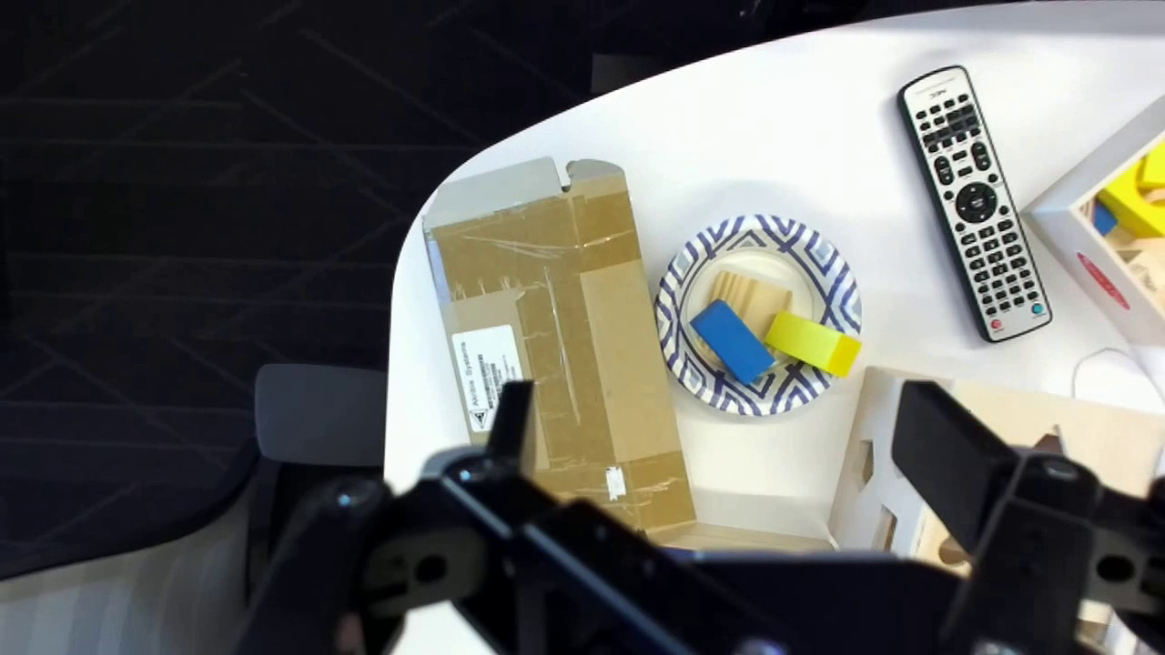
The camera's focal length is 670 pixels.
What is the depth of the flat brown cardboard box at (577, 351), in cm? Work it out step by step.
Physical size ≈ 15.6 cm
Endpoints: (457, 377), (657, 334)
Size in the image = √((657 − 457)² + (377 − 334)²) = 205 px
Depth = focal length × physical size / size in the image = 670 × 15.6 / 205 = 51.0 cm
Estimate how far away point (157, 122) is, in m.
1.37
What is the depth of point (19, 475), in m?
1.49
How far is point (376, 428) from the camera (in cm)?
71.3
